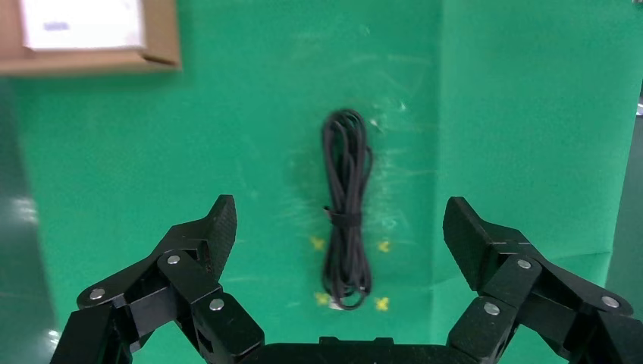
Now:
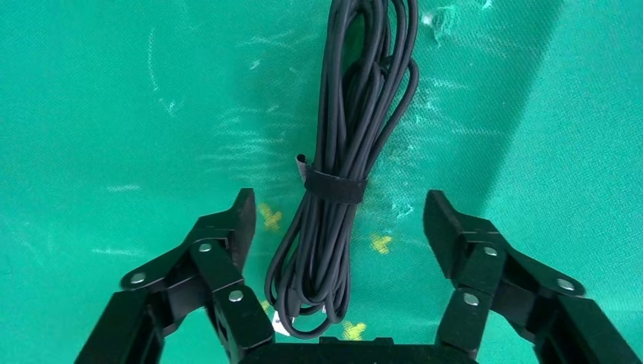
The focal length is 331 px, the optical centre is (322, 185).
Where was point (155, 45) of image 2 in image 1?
[241, 166]
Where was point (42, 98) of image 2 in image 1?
[191, 203]
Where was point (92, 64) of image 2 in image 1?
[213, 182]
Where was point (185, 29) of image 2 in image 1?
[254, 155]
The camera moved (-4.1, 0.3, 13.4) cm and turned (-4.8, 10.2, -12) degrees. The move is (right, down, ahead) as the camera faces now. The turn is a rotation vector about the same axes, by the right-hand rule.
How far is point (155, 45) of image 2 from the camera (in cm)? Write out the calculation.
In image 1: (241, 166)
Lens distortion: small
Without the rotation = (241, 166) rotated by (4.8, -10.2, 12) degrees = (183, 112)
Parallax in y = 112 - 45 = 67 px
Pixels from centre = 112 - 185 = -73 px
Depth = (focal length * move down - pixels from centre * move ahead) / parallax = (331 * 0.3 - (-73) * 13.4) / 67 = (99.3 - (-978.2)) / 67 = 1077.5 / 67 = 16.1 cm
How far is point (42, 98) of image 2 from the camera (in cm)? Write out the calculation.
In image 1: (191, 203)
Lens distortion: small
Without the rotation = (191, 203) rotated by (4.8, -10.2, 12) degrees = (119, 139)
Parallax in x = 119 - 42 = 77 px
Pixels from centre = 119 - 322 = -203 px
Depth = (focal length * move right - pixels from centre * move ahead) / parallax = (331 * (-4.1) - (-203) * 13.4) / 77 = (-1357.1 - (-2720.2)) / 77 = 1363.1 / 77 = 17.7 cm
